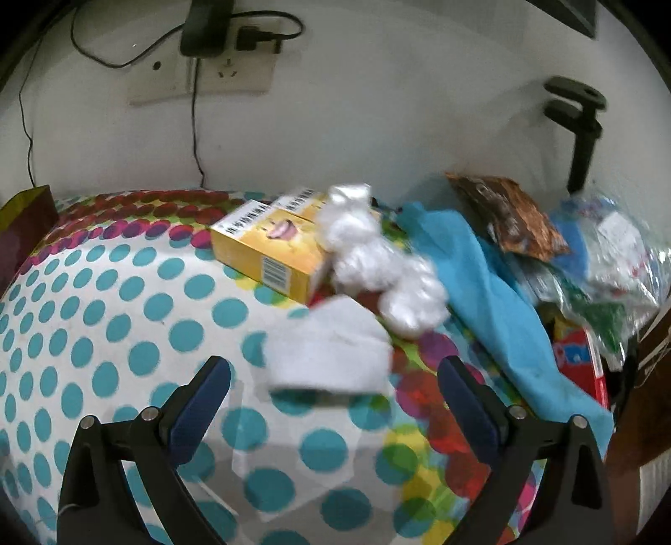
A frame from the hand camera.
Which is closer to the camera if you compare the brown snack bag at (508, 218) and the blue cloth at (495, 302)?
the blue cloth
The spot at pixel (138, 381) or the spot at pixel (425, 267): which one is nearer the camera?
the spot at pixel (138, 381)
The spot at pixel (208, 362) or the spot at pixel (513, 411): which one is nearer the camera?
the spot at pixel (513, 411)
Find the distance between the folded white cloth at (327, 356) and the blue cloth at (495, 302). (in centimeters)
around 12.5 cm
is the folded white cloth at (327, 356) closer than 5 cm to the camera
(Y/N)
N
